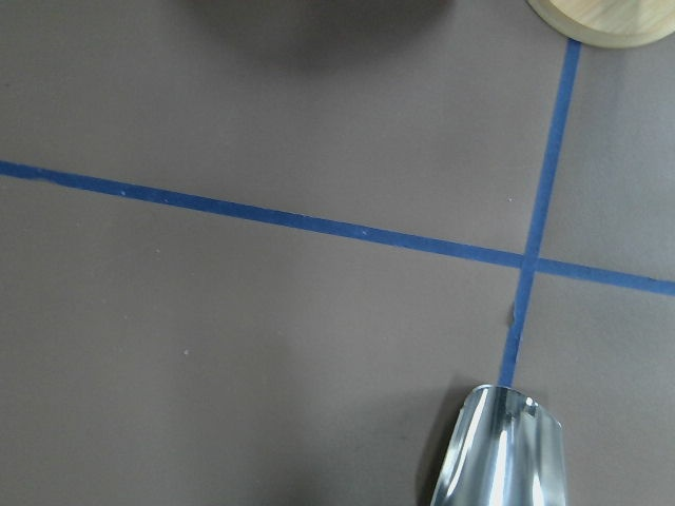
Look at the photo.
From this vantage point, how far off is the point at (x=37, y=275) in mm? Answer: approximately 340 mm
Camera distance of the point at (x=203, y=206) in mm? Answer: approximately 339 mm
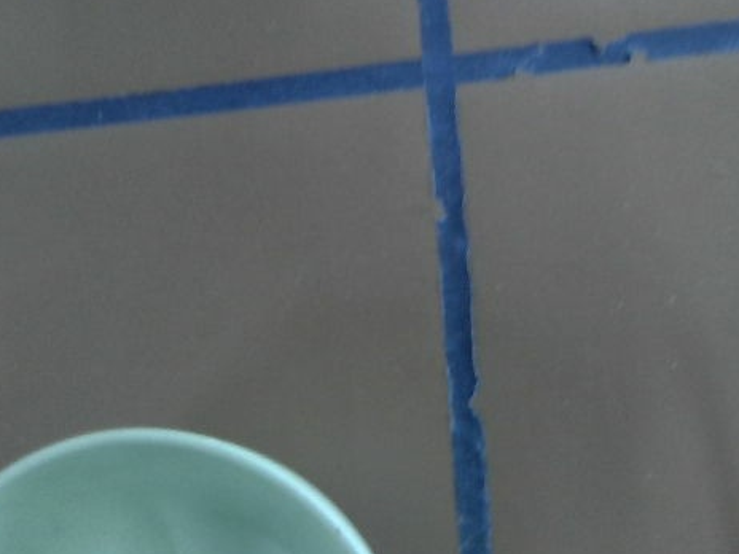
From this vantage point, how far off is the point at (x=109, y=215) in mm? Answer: approximately 244 mm
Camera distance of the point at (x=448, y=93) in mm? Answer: approximately 231 mm
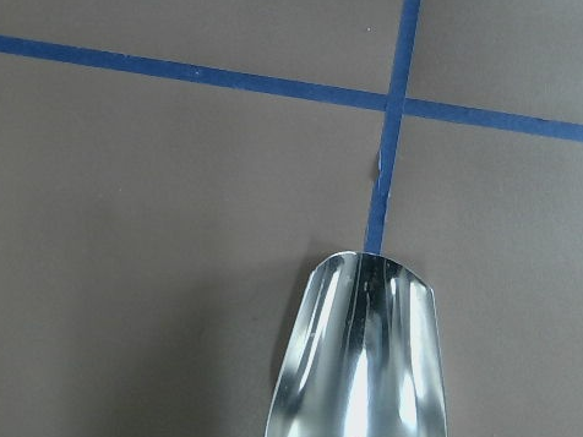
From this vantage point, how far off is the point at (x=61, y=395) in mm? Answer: approximately 337 mm
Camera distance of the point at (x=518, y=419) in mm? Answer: approximately 345 mm
